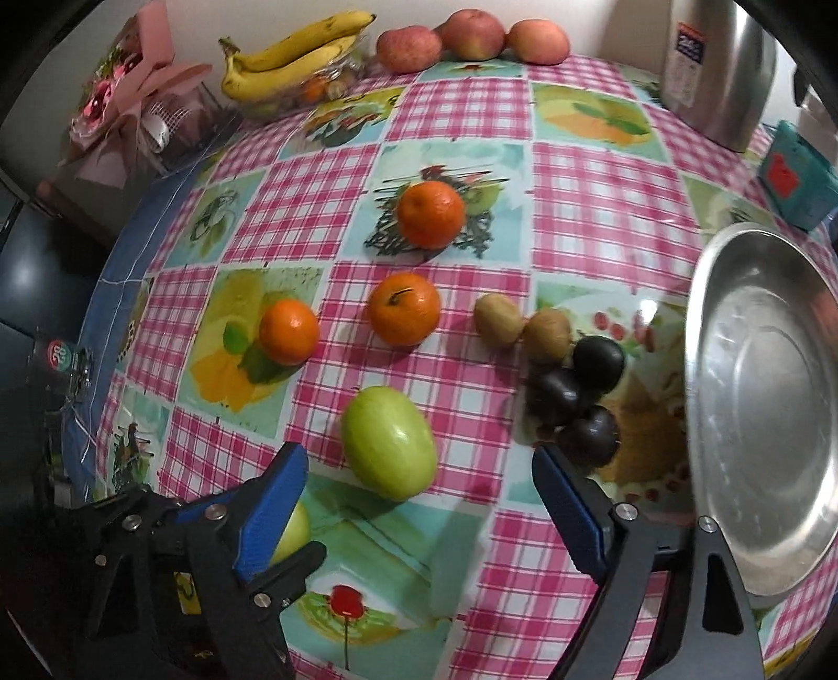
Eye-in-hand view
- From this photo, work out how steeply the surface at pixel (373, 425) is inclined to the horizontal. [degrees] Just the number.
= 7
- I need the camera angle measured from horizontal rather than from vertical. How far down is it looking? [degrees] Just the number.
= 66
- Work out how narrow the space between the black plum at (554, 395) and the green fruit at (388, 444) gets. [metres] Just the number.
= 0.043
